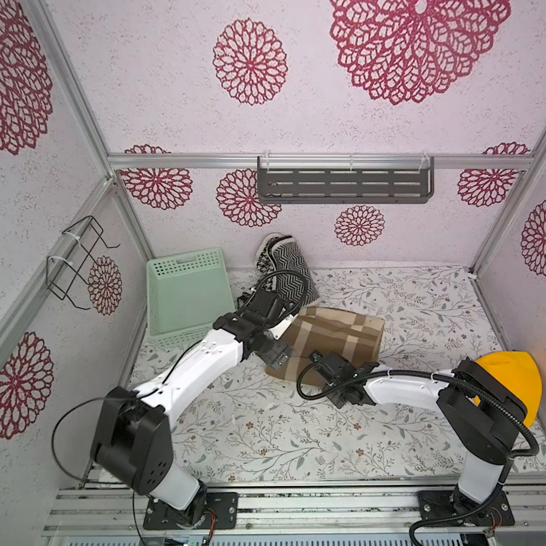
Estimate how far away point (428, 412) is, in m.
0.903
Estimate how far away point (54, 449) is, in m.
0.431
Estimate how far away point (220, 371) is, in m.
0.560
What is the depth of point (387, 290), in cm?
118.8
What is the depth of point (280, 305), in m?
0.691
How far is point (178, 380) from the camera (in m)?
0.488
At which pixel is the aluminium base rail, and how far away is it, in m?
(76, 513), 0.768 m
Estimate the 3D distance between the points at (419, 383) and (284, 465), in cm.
43.8
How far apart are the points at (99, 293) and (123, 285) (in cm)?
12.6
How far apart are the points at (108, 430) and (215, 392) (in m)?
0.507
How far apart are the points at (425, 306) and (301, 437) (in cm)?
59.8
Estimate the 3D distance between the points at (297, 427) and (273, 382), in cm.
14.5
